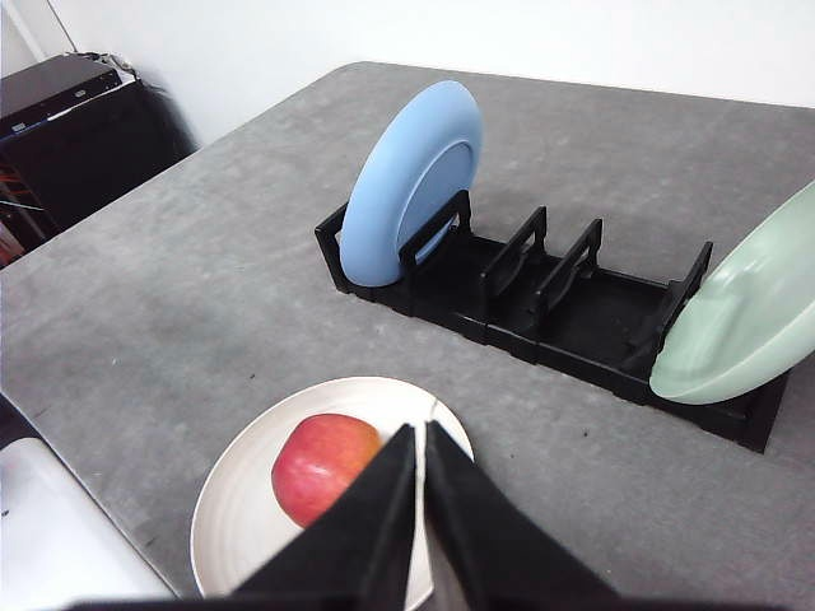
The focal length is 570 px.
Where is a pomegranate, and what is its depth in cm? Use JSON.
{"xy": [321, 467], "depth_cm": 37.3}
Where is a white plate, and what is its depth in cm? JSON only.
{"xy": [236, 522], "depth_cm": 41.3}
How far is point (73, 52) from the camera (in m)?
1.90
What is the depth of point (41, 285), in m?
0.73
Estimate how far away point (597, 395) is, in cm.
44.4
